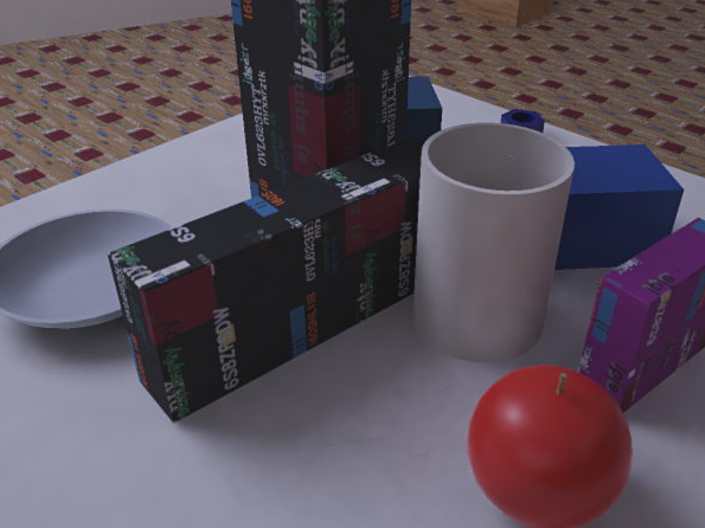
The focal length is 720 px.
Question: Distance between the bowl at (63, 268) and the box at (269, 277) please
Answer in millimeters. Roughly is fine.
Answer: 173 millimeters

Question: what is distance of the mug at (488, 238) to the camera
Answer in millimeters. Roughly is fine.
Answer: 344 millimeters

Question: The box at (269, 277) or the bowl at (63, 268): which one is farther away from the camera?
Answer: the bowl

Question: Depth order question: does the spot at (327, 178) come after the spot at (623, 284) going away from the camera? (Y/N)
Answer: Y

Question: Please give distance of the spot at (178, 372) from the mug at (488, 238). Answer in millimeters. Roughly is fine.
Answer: 160 millimeters

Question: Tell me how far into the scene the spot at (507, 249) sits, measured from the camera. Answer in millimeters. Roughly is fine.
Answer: 347 millimeters

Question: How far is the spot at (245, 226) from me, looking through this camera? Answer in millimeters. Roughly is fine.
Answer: 350 millimeters

